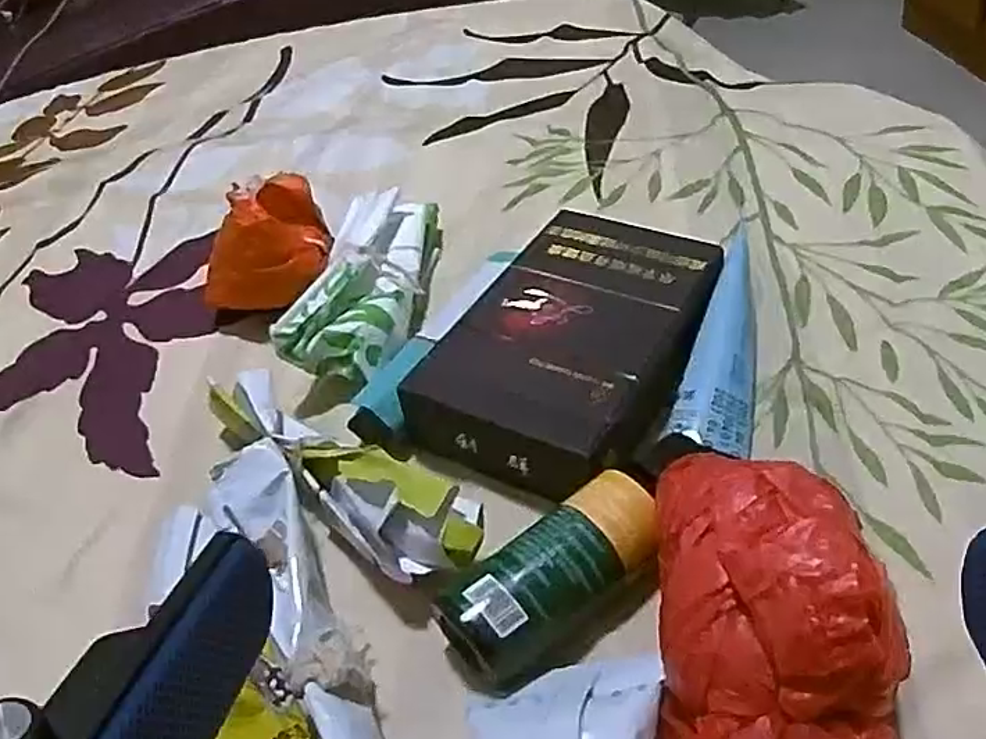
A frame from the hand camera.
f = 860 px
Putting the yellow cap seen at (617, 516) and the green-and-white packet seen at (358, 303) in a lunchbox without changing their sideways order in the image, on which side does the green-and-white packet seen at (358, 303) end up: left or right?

left

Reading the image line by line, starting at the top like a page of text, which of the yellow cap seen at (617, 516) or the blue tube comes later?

the yellow cap

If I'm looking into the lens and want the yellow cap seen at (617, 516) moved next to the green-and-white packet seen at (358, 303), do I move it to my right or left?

right

